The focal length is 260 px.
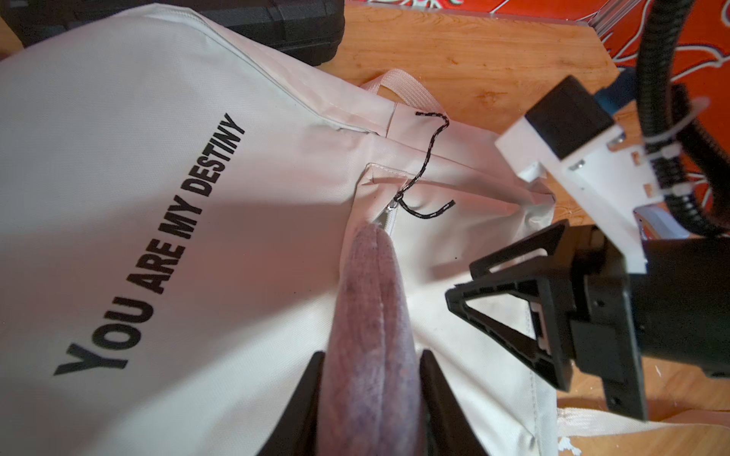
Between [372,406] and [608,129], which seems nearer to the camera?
[372,406]

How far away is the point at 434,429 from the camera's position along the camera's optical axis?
67mm

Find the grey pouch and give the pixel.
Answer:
(367,284)

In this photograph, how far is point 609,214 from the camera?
0.401 ft

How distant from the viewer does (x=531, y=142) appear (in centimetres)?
13.4

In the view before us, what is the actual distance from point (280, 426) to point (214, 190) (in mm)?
168

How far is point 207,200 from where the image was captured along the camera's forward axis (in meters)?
0.182

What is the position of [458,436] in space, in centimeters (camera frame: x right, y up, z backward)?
(2.1, -4.8, -6.0)

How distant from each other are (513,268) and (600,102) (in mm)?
87

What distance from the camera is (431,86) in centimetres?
34.8

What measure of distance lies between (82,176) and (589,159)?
285mm

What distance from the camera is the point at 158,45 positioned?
0.184 metres

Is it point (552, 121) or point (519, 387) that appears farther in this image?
point (519, 387)

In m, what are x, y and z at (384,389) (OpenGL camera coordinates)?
(0.004, -0.040, -0.064)

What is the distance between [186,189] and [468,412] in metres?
0.260

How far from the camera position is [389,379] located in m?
0.066

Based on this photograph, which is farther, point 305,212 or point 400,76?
point 400,76

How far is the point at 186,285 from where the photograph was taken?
0.539 feet
